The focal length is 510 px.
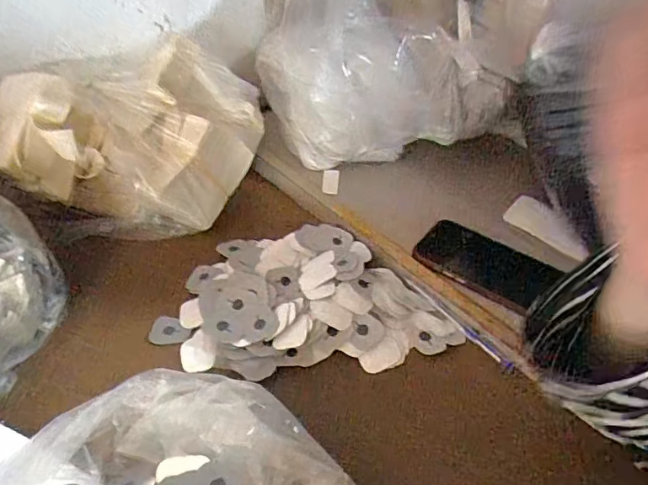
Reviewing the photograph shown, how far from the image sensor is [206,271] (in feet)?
1.780

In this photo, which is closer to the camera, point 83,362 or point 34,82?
point 83,362

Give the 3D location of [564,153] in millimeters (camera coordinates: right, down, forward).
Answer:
(237, -87, 510)

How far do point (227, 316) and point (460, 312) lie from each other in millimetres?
225

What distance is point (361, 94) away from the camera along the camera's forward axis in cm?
60.8

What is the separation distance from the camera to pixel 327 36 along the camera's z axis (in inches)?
24.82

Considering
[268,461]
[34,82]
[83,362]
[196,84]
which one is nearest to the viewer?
[268,461]

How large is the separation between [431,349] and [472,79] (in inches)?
11.72

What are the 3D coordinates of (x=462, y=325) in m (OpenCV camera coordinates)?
(0.132, 0.080, 0.487)

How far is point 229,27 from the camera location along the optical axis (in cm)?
75.5

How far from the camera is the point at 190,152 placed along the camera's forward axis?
54.4 cm

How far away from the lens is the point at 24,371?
0.441 meters

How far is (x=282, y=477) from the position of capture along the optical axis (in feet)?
0.982

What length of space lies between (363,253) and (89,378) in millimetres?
295

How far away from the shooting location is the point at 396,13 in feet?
2.273

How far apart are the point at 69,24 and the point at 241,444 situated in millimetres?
540

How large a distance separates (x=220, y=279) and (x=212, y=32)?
420 millimetres

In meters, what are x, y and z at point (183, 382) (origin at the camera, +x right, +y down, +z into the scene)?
(-0.102, 0.101, 0.359)

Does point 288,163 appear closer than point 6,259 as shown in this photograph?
No

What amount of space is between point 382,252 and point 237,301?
173 mm

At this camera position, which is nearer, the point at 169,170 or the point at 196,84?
the point at 169,170

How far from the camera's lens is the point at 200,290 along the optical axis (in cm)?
50.9

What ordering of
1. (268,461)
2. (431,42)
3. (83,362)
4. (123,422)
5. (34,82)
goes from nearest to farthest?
1. (268,461)
2. (123,422)
3. (83,362)
4. (34,82)
5. (431,42)
